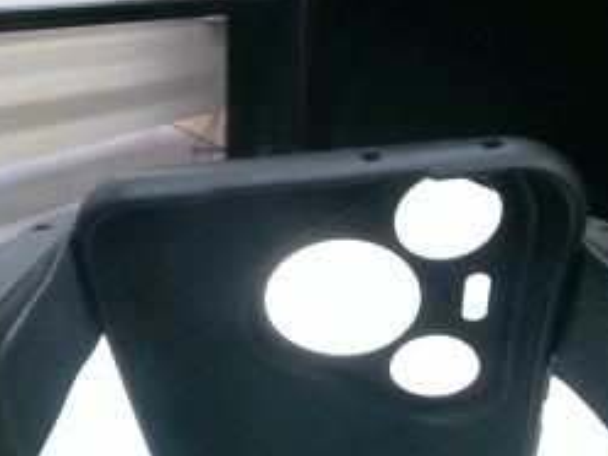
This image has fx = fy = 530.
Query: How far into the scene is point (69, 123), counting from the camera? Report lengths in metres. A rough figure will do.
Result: 1.58
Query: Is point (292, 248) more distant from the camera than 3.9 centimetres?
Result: yes
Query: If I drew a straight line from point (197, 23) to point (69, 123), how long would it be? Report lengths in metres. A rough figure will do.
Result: 0.57
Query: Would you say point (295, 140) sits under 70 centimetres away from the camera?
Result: no
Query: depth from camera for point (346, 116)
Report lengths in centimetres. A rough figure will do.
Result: 164
